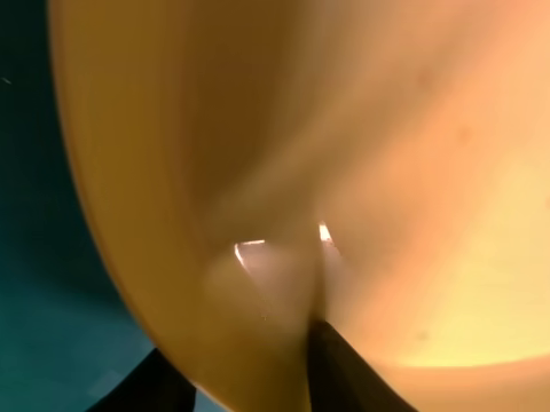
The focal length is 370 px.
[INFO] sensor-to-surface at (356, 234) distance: 82 mm
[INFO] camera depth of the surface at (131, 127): 62 mm
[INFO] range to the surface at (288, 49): 62 mm
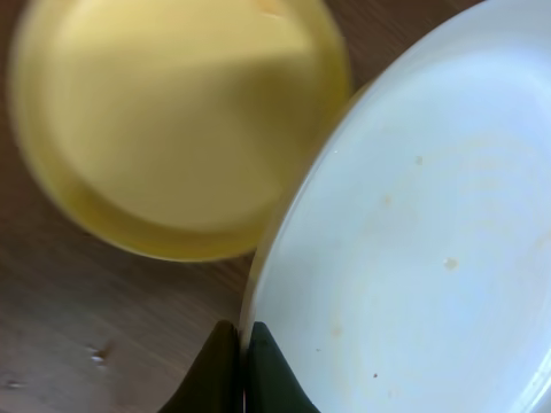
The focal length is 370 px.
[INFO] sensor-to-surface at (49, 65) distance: 199 mm
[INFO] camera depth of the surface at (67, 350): 220 mm
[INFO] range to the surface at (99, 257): 220 mm
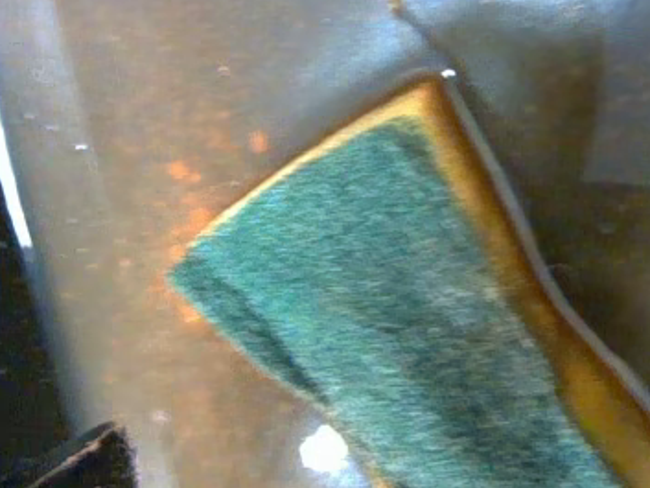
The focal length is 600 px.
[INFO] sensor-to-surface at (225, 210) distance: 124 mm
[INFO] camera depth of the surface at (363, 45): 106 mm
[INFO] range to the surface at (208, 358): 135 mm
